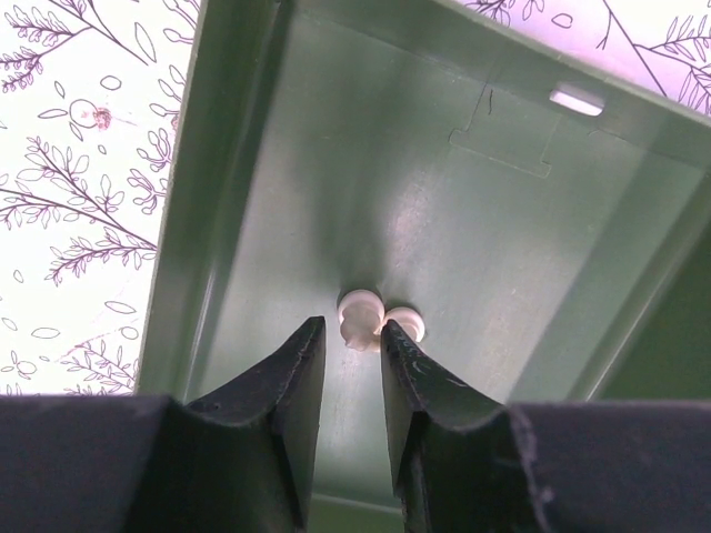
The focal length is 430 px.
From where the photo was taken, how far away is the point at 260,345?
175mm

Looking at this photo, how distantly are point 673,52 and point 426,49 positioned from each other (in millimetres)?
88

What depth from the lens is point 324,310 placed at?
6.75 inches

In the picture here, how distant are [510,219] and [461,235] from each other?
0.064 ft

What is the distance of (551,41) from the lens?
143 mm

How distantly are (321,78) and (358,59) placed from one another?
13 millimetres

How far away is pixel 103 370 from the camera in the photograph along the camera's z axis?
0.575 ft

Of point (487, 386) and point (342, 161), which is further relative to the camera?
point (487, 386)

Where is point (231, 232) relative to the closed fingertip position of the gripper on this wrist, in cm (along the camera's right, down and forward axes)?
(-4.4, -3.3, 0.8)

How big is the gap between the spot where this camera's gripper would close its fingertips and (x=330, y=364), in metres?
0.039

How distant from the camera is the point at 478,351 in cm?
18.3

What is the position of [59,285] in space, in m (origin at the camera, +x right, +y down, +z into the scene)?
(-0.112, 0.006, 0.161)

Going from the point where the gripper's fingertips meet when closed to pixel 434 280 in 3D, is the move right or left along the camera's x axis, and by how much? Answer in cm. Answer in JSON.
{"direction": "right", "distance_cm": 3.2}

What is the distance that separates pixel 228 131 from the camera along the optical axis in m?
0.135

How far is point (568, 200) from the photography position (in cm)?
16.2

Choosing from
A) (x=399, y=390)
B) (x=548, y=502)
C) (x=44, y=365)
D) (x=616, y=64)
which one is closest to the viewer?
(x=548, y=502)

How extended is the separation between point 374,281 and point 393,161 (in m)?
0.046

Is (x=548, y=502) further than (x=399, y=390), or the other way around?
(x=399, y=390)

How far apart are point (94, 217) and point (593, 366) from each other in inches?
8.30

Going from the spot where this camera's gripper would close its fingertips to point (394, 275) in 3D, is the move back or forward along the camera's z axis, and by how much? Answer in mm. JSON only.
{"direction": "forward", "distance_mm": 19}

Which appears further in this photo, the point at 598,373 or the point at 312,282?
the point at 598,373

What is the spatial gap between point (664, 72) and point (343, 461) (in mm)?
200

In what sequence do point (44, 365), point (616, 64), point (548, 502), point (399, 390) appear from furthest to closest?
point (44, 365), point (616, 64), point (399, 390), point (548, 502)

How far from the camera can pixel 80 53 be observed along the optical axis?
13.4cm

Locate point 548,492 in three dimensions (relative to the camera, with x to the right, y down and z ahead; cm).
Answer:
(1.3, 1.6, 3.0)

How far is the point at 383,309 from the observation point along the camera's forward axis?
168 mm

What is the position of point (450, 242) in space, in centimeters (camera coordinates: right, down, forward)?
(3.5, -1.1, 16.5)
